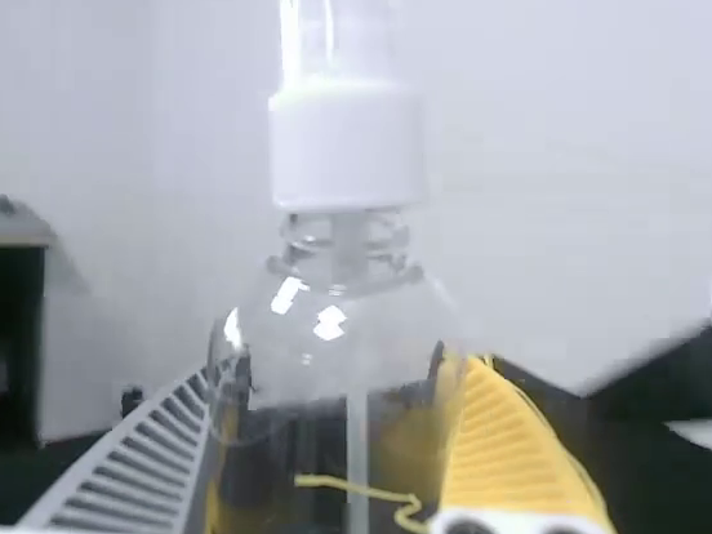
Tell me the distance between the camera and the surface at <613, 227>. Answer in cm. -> Depth: 75cm.
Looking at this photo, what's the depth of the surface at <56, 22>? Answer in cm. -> I'd estimate 158cm.
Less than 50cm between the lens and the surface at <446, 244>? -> No
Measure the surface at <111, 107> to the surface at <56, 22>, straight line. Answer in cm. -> Roughly 26cm.
